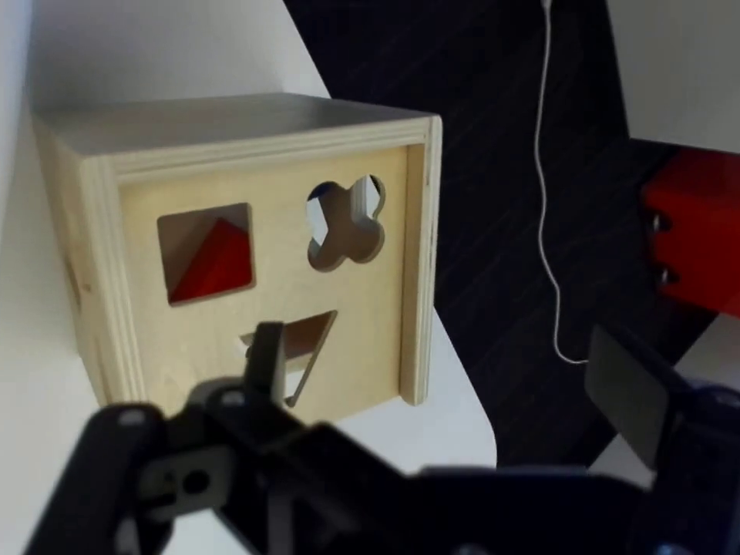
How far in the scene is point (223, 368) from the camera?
227mm

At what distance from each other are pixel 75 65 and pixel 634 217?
6.691 ft

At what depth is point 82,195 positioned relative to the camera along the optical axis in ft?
0.55

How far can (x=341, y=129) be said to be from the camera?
0.21 m

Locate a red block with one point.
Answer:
[216,263]

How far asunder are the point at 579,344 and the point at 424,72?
4.015ft

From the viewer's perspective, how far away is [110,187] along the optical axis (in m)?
0.17

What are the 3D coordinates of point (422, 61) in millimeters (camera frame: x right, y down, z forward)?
(117, -496, 1310)

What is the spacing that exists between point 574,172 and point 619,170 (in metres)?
0.22

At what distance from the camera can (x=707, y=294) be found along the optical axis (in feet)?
6.96

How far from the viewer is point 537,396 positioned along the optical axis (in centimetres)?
205.2

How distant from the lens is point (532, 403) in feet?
6.71

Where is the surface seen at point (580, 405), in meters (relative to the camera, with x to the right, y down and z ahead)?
(0.805, 0.493, 2.250)

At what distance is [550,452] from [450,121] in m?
1.43

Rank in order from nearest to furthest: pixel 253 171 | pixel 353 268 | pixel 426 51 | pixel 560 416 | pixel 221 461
pixel 221 461
pixel 253 171
pixel 353 268
pixel 426 51
pixel 560 416

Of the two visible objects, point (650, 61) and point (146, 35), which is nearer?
point (146, 35)

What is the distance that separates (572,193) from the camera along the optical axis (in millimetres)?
1783
